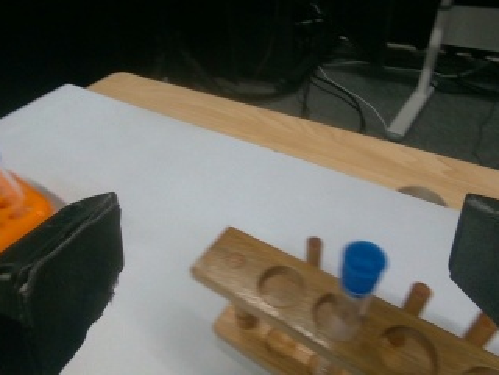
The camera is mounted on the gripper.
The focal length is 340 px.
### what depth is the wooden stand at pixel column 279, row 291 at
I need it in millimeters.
about 165 mm

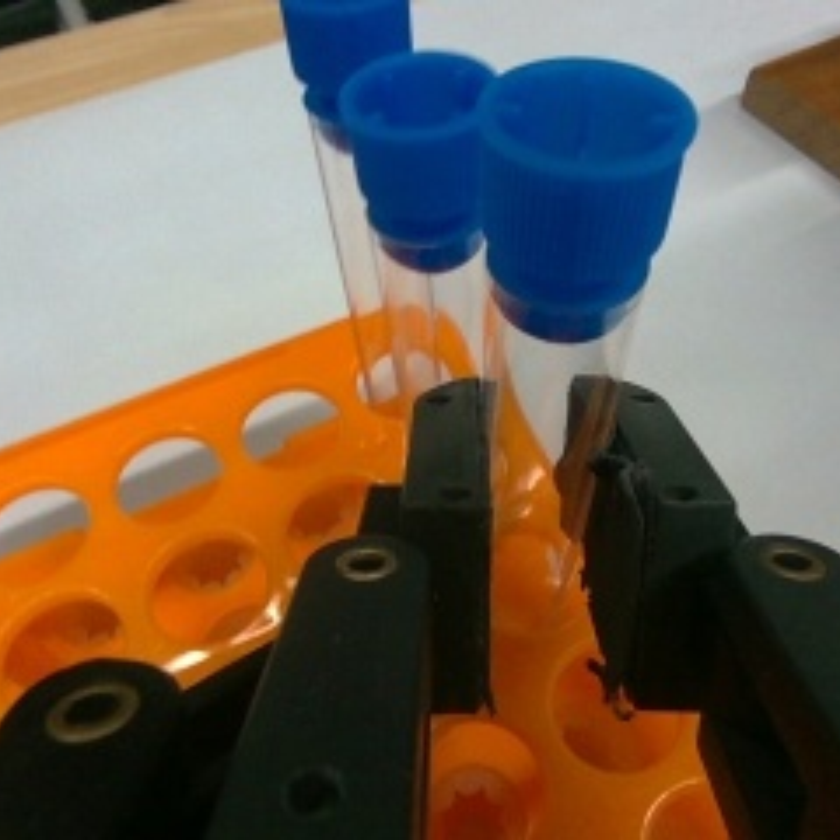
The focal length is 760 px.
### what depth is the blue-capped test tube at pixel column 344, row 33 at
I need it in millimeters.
about 88 mm

